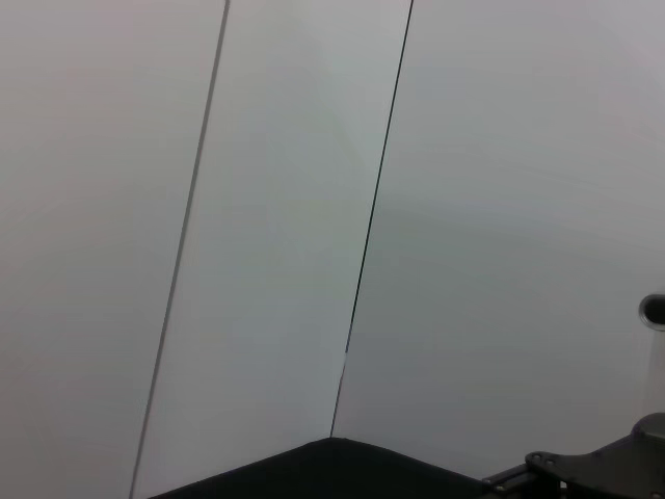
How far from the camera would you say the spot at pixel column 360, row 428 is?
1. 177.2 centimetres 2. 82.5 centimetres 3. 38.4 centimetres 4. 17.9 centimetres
2.

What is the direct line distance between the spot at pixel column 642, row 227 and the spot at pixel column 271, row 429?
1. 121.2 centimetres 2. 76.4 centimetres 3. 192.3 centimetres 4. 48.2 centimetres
4.

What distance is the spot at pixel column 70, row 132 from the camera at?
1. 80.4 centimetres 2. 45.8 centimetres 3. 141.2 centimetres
2.

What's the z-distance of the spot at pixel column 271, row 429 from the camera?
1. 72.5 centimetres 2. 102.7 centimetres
1.

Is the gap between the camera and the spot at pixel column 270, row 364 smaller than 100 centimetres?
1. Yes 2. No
1.

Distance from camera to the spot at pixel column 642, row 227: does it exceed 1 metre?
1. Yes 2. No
2.

